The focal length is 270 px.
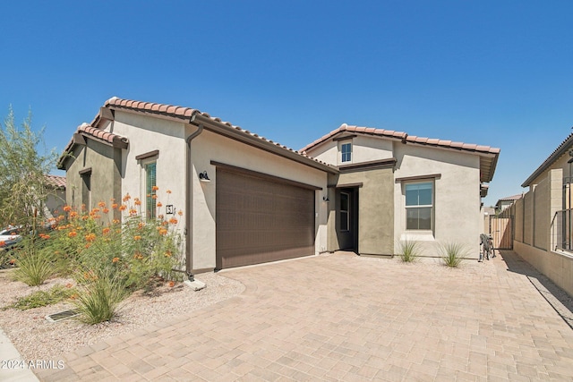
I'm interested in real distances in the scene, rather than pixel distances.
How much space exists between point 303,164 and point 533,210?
28.5 feet

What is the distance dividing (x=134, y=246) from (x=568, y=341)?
26.1 ft

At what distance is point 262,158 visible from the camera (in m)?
9.27

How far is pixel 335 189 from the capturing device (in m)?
12.9

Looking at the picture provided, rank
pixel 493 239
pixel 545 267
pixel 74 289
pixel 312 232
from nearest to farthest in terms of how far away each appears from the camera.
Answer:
1. pixel 74 289
2. pixel 545 267
3. pixel 312 232
4. pixel 493 239

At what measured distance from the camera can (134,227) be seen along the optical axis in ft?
21.6

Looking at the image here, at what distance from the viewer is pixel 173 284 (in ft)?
20.5

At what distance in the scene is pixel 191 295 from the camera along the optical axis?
18.7ft

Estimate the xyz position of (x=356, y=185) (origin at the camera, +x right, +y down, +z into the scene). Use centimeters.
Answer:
(315, -24, 1210)

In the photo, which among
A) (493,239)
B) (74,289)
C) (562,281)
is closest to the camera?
(74,289)

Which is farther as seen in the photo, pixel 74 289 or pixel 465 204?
pixel 465 204

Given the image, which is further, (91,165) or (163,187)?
(91,165)

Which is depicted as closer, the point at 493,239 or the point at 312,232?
the point at 312,232

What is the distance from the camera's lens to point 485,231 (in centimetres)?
1805

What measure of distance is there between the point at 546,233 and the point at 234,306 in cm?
927

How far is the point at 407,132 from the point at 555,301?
7.14 meters

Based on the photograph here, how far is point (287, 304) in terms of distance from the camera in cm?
532

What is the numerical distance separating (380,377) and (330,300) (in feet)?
8.93

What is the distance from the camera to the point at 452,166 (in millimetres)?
10375

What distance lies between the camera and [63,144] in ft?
35.9

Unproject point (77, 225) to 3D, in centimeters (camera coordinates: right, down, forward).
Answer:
(-554, 93, 715)

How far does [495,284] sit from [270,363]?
7.01 meters

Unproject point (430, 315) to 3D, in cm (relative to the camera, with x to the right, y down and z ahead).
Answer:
(258, 223, 484)
